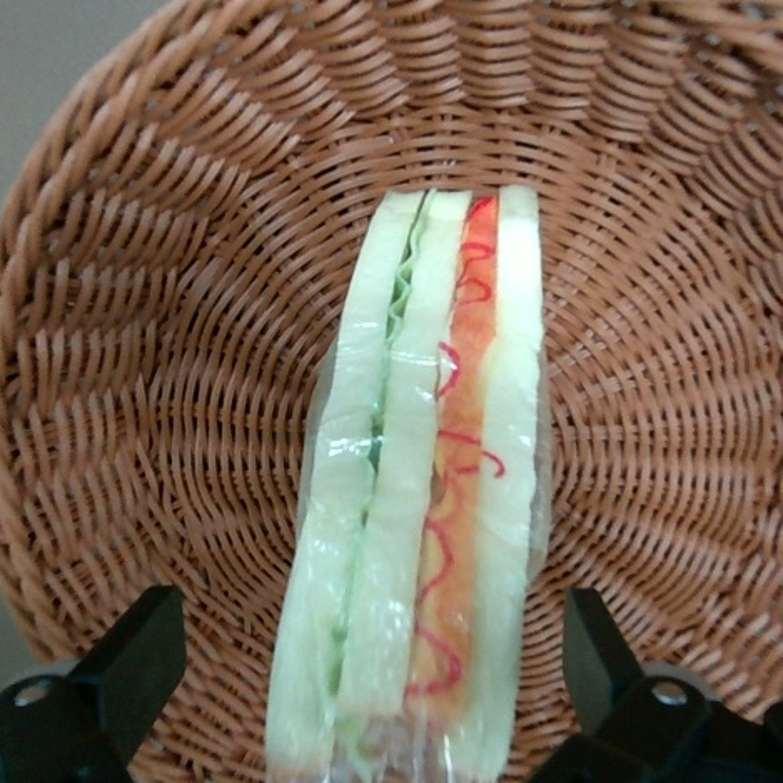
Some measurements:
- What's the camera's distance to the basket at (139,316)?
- The basket at (139,316) is at a depth of 8.5 inches.
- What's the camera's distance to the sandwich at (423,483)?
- The sandwich at (423,483) is at a depth of 5.5 inches.
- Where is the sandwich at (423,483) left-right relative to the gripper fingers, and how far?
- The off-center distance of the sandwich at (423,483) from the gripper centerline is 0.4 inches to the right.
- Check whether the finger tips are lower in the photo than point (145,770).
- No.
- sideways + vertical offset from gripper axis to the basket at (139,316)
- The in-plane displacement from the gripper axis to the basket at (139,316) amounts to 3.3 inches to the left and 2.7 inches up.
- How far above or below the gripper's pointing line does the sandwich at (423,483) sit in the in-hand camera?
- Relative to where the jaws point in the wrist view, the sandwich at (423,483) is 1.4 inches up.
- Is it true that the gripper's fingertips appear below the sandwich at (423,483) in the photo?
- Yes.
